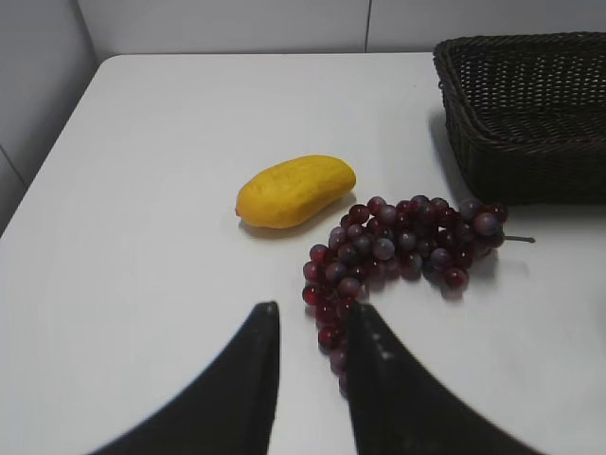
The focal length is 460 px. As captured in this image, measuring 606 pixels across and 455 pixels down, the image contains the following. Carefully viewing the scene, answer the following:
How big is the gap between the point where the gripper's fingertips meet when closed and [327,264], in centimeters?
24.8

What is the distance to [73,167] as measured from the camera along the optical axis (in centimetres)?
48.1

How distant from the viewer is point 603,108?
1.879ft

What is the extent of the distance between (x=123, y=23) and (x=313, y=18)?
0.26m

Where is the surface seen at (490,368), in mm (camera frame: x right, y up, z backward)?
(137, -115, -345)

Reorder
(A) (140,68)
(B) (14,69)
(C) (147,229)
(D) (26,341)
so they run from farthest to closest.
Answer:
(A) (140,68) > (B) (14,69) > (C) (147,229) > (D) (26,341)

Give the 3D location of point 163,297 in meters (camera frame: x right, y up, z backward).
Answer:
(-0.113, -0.069, -0.377)

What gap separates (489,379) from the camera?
33.9 cm

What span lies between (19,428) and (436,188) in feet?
1.31

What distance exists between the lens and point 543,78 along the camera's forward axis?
546 mm

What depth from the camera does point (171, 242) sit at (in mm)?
417

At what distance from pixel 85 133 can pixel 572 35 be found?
0.56 m

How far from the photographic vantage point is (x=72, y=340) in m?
0.35

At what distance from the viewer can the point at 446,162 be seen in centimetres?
50.5

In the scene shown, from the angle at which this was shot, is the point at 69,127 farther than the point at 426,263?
Yes

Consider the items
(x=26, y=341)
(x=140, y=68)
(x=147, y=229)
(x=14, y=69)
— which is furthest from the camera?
(x=140, y=68)

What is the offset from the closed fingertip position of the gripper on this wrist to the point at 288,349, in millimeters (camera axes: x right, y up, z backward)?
(-14, -68, -230)

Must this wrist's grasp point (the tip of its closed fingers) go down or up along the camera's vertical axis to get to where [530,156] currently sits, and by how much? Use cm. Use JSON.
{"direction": "up", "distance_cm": 8.1}

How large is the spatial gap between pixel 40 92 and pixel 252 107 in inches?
9.48

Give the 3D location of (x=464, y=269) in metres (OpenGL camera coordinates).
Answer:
(0.133, -0.047, -0.385)

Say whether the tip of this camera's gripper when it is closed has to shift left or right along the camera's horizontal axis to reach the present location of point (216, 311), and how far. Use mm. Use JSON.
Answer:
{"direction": "left", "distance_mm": 72}

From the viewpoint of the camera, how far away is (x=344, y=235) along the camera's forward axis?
37.7cm

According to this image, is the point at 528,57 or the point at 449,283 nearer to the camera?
the point at 449,283

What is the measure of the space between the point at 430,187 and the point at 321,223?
0.411 ft

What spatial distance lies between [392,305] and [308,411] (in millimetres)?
108

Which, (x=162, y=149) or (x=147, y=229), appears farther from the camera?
(x=162, y=149)

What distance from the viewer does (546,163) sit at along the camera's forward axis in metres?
0.41
